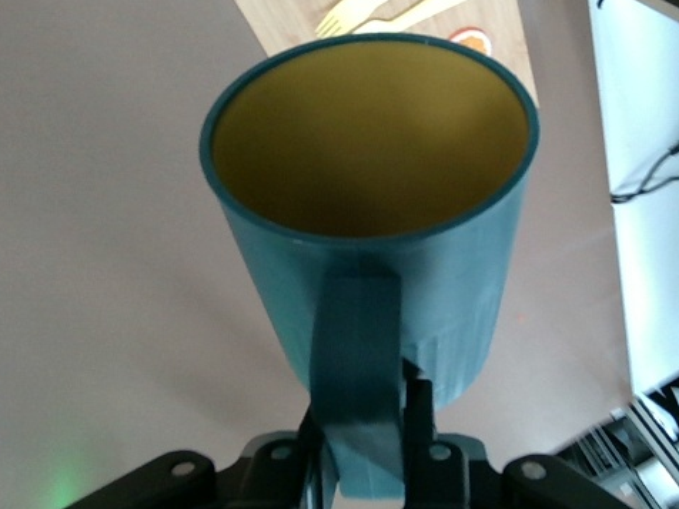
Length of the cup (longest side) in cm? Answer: 11 centimetres.
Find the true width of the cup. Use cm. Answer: 7 centimetres.
